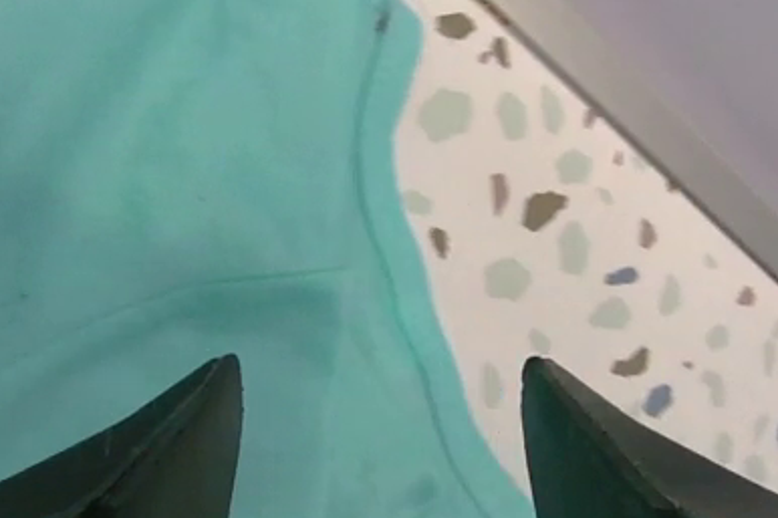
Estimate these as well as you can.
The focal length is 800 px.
How much reach is still needed along the approach axis to get level with the layered teal cloth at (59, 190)?
A. 59 mm B. 32 mm C. 106 mm D. 192 mm
A
How much left-right adjustment before the fingers are lined up with the layered teal cloth?
A. 79 mm to the left B. 79 mm to the right
A
